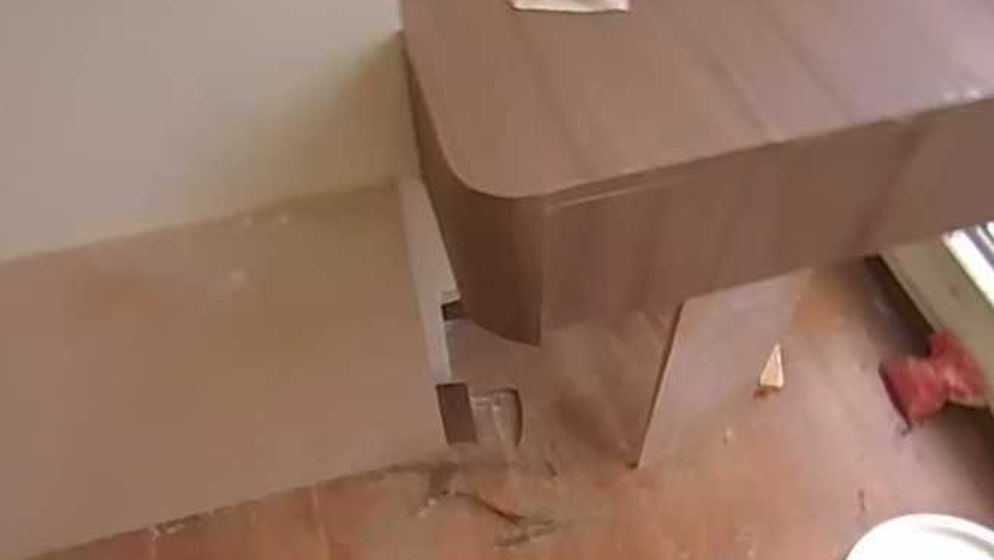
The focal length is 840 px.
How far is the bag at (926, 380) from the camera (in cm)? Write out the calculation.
Endpoints: (892, 404), (975, 362)
Actual span ≈ 18.2 cm
Span in the image = sqrt((975 - 892)^2 + (404 - 362)^2) = 93 px
Distance = focal length * actual span / span in the image = 840 * 18.2 / 93 = 164.4 cm
